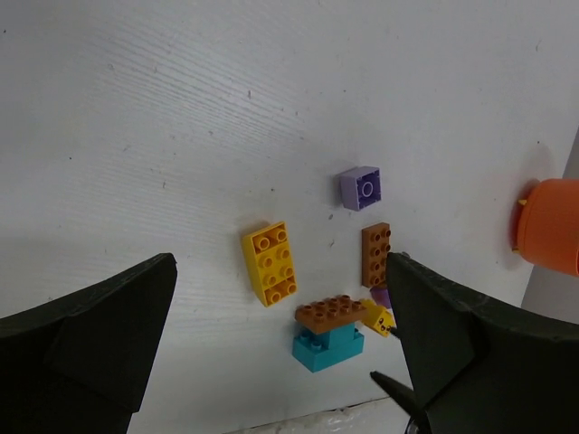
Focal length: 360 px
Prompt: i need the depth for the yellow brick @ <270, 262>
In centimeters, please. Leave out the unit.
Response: 26.8

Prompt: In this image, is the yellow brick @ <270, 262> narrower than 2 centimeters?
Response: No

